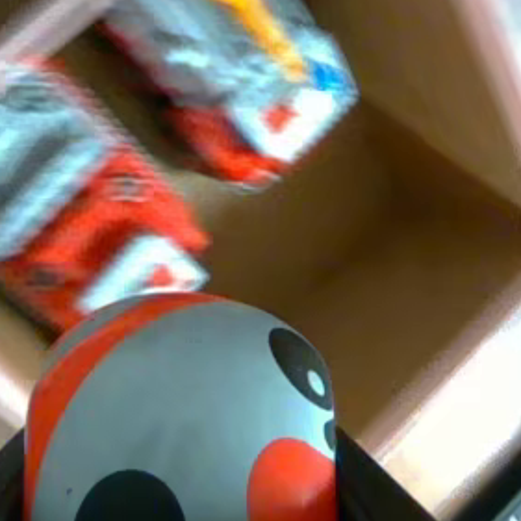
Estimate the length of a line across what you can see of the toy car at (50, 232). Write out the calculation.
True size ≈ 6.4 cm
Endpoints: (3, 285), (130, 145)
Size in the image = √((130 - 3)² + (285 - 145)²) = 189 px
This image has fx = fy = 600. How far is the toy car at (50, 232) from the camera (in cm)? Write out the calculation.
Depth = focal length × true size / size in the image = 600 × 6.4 / 189 = 20.3 cm
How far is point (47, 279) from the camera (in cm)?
19.5
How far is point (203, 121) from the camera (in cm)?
21.9
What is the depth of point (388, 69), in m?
0.250
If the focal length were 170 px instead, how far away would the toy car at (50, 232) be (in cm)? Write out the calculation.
Depth = focal length × true size / size in the image = 170 × 6.4 / 189 = 5.8 cm
